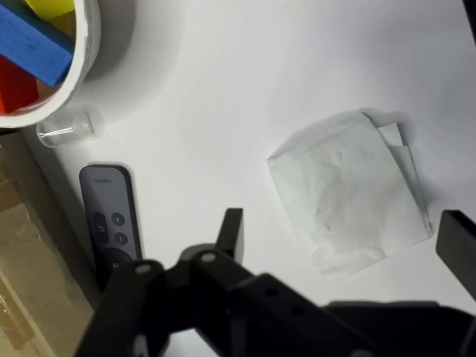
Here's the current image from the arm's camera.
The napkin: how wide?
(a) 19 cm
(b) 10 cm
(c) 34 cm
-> b
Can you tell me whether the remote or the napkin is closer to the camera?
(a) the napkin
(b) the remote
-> a
